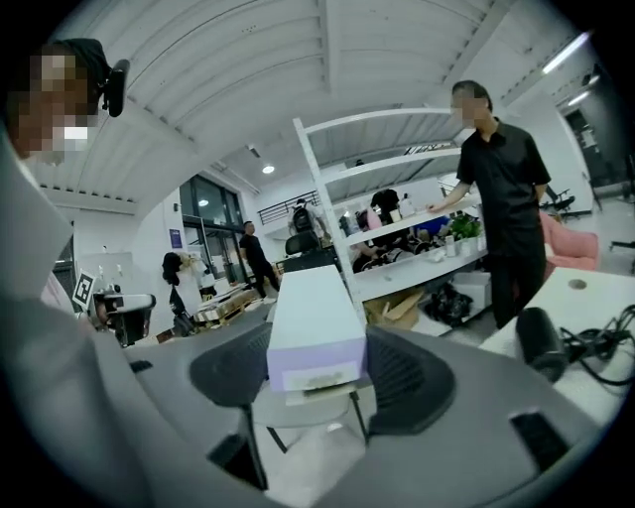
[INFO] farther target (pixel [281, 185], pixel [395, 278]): pixel [281, 185]
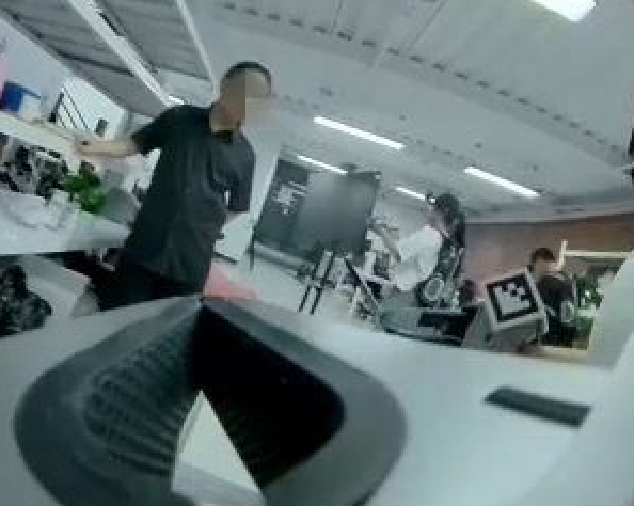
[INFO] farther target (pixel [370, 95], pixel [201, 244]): pixel [370, 95]
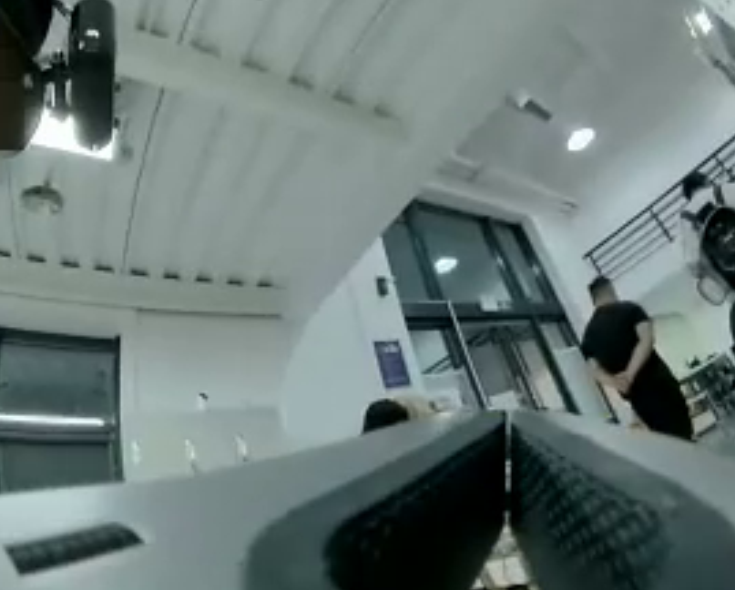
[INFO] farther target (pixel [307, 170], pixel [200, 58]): pixel [307, 170]
